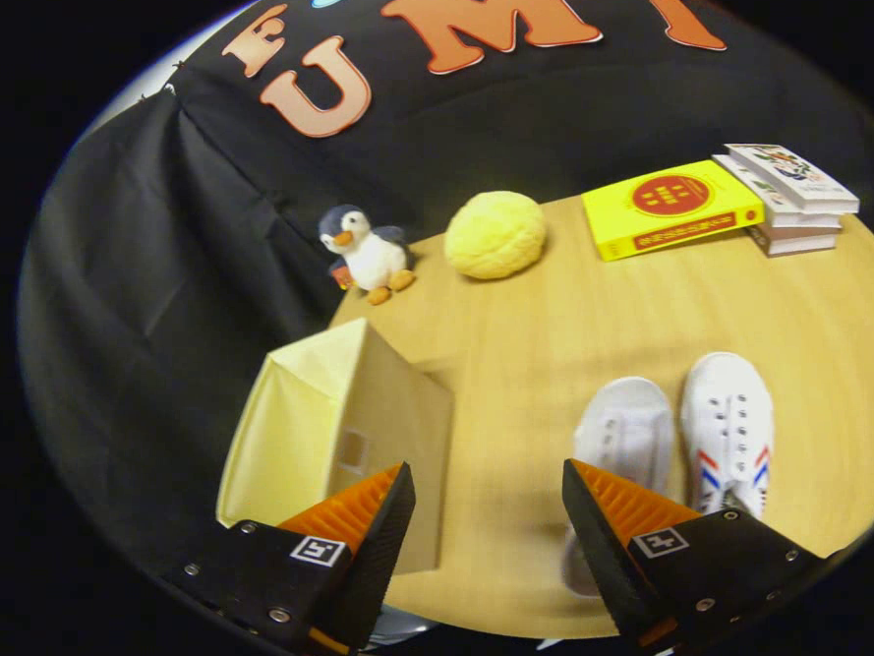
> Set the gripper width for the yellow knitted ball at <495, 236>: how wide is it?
145 millimetres.
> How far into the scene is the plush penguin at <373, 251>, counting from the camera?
551 millimetres.
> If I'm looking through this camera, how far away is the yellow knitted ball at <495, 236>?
425 millimetres.
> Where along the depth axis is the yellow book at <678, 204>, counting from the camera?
356 millimetres.
